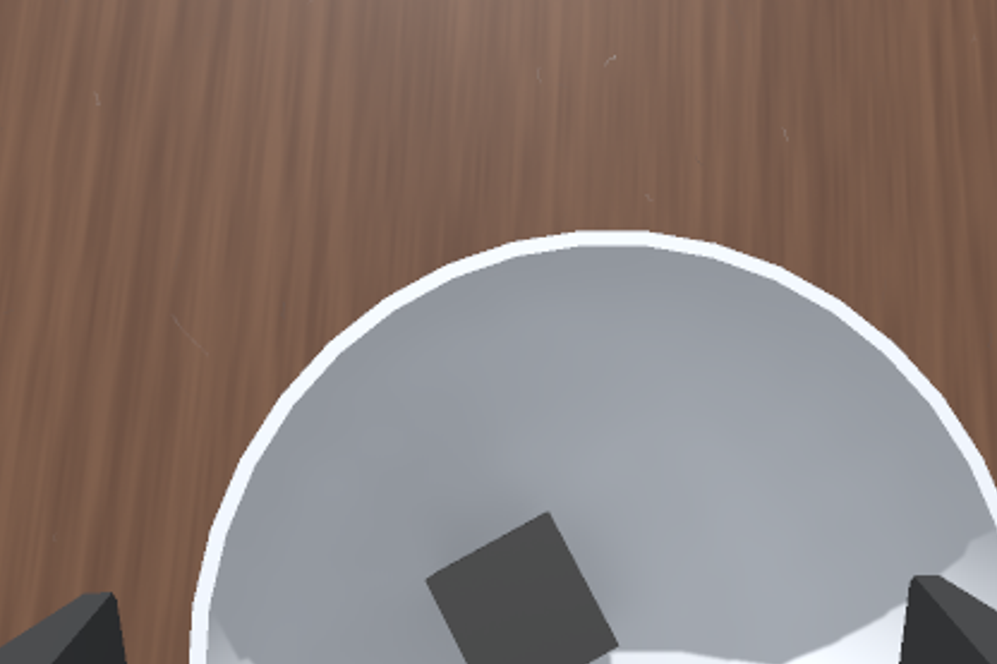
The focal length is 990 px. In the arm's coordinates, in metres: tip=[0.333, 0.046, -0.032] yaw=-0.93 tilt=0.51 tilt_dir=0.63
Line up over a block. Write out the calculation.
Block: at (521, 612)
Where the gripper would land: (518, 596)
Offset right in the picture ≈ 0.001 m
Offset up in the picture ≈ -0.003 m
Picture right, in the arm's axes = (cos(yaw), sin(yaw)) = (cos(-0.93), sin(-0.93)) = (0.598, -0.802)
Picture up, in the arm's axes = (-sin(yaw), cos(yaw)) = (0.802, 0.598)
Move = offset right × picture right + offset up × picture up = 0.001 × (0.598, -0.802) + (-0.003) × (0.802, 0.598) = (-0.002, -0.003) m
Goal = tip + move = (0.333, 0.046) + (-0.002, -0.003) = (0.331, 0.043) m
Length of the move = √((-0.002)² + (-0.003)²) = 0.004 m
Lined up before the move (within 0.02 m)? 0.004 < 0.02, so yes
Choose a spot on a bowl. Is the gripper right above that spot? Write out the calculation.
Bowl: at (696, 542)
Where the gripper would land: (518, 596)
Offset right in the picture ≈ 0.042 m
Offset up in the picture ≈ 0.010 m
Picture right, in the arm's axes = (cos(yaw), sin(yaw)) = (cos(-0.93), sin(-0.93)) = (0.598, -0.802)
Picture up, in the arm's axes = (-sin(yaw), cos(yaw)) = (0.802, 0.598)
Move = offset right × picture right + offset up × picture up = 0.042 × (0.598, -0.802) + 0.010 × (0.802, 0.598) = (0.033, -0.028) m
Goal = tip + move = (0.333, 0.046) + (0.033, -0.028) = (0.366, 0.018) m
Length of the move = √(0.033² + (-0.028)²) = 0.043 m
Lined up (within 0.02 m)? 0.043 ≥ 0.02, so no
